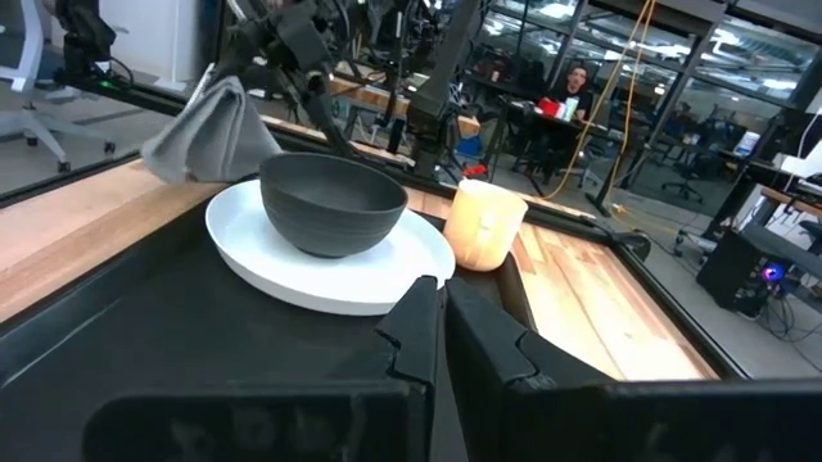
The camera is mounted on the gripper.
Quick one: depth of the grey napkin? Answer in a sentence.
Looking through the camera, the grey napkin is about 18.8 inches away.
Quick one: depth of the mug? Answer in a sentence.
Looking through the camera, the mug is about 18.6 inches away.
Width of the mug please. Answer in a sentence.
To fit around the mug, the fingers should spread 3.2 inches.
